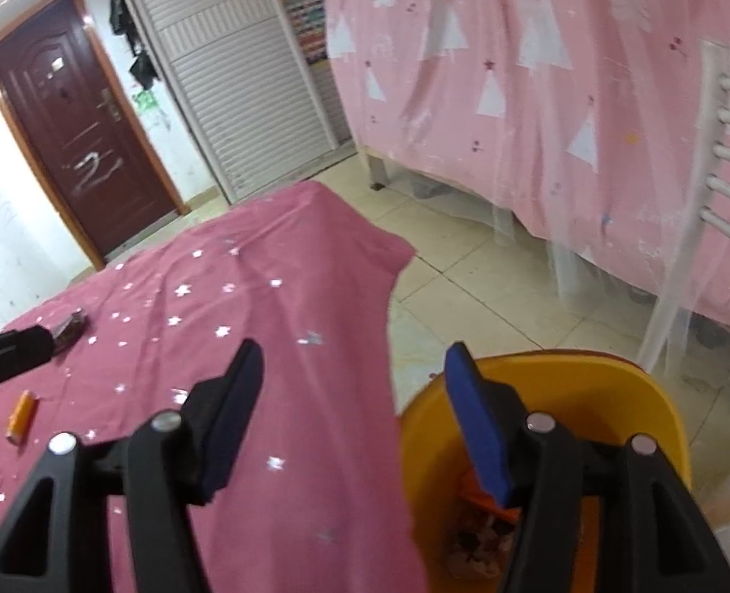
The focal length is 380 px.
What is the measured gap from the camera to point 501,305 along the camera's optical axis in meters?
1.128

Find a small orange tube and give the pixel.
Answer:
(22, 415)

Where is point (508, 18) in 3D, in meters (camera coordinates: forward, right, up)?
(0.734, 0.390, 0.720)

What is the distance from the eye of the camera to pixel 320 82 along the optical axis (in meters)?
1.983

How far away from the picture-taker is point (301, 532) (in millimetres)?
129

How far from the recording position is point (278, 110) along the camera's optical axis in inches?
76.45

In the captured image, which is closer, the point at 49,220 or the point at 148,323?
the point at 148,323

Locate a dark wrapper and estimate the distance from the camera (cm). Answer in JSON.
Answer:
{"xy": [69, 331], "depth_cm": 28.4}

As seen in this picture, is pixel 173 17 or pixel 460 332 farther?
pixel 173 17

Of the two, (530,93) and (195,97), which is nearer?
(530,93)

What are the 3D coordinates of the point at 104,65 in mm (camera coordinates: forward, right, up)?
(1677, -1740, 1490)

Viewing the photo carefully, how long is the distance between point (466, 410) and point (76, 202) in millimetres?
2986

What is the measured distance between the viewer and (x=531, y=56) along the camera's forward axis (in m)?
0.740

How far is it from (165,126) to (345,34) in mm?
1541

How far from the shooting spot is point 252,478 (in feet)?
0.503

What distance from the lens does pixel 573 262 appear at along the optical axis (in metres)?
0.917

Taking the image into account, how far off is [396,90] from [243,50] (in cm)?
106.5

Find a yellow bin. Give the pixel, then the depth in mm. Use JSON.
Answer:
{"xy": [621, 394], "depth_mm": 245}

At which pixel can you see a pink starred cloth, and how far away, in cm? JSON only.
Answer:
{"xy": [238, 315], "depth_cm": 24.4}

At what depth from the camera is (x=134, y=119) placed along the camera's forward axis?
78.22 inches

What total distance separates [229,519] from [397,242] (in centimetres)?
34.8
